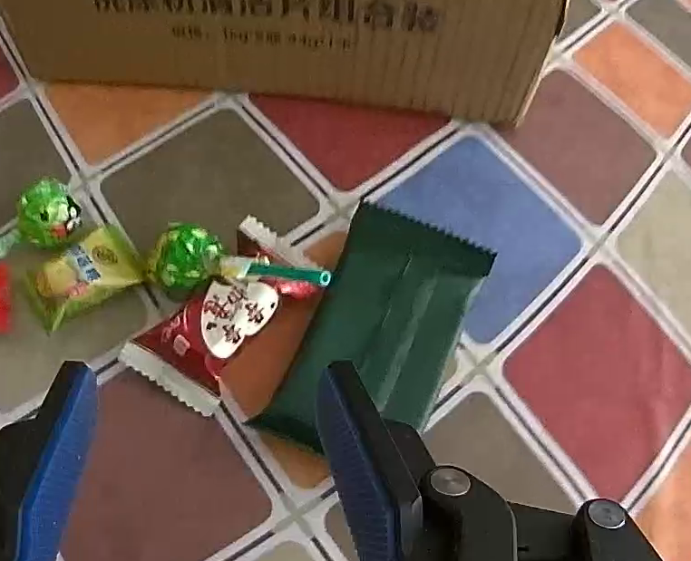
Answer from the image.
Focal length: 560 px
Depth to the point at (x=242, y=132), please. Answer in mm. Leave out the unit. 221
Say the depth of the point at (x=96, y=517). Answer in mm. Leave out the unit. 151
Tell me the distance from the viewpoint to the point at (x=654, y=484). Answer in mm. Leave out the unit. 167
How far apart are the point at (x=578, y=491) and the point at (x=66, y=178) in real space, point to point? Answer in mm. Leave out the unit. 227
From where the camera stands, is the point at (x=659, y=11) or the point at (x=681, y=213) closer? point at (x=681, y=213)
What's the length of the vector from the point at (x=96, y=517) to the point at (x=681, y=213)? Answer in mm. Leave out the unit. 257
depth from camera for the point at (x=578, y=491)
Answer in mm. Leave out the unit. 166
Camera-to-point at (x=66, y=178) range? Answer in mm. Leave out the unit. 206
